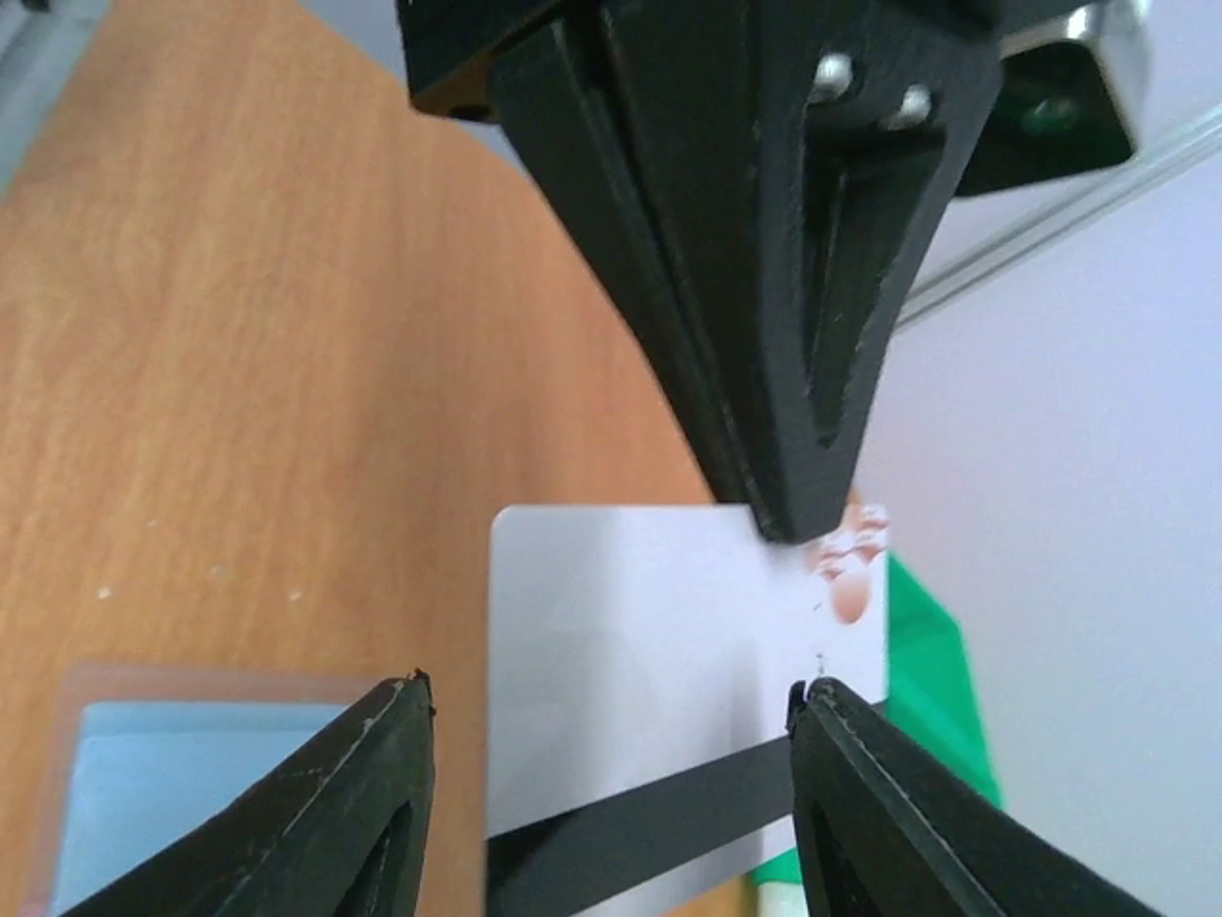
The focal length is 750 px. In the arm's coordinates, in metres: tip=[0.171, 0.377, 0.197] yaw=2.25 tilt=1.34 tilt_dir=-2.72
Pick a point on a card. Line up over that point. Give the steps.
Card: at (650, 593)
Going straight down, the gripper lands at: (610, 719)
Offset right in the picture ≈ -0.004 m
Offset up in the picture ≈ 0.012 m
Picture right, in the arm's axes = (cos(yaw), sin(yaw)) = (cos(2.25), sin(2.25)) = (-0.628, 0.778)
Picture up, in the arm's axes = (-sin(yaw), cos(yaw)) = (-0.778, -0.628)
Move = offset right × picture right + offset up × picture up = -0.004 × (-0.628, 0.778) + 0.012 × (-0.778, -0.628) = (-0.007, -0.011) m
Goal = tip + move = (0.171, 0.377) + (-0.007, -0.011) = (0.164, 0.366) m
Length of the move = √((-0.007)² + (-0.011)²) = 0.013 m
Lined up to begin with (within 0.02 m)? 0.013 < 0.02, so yes
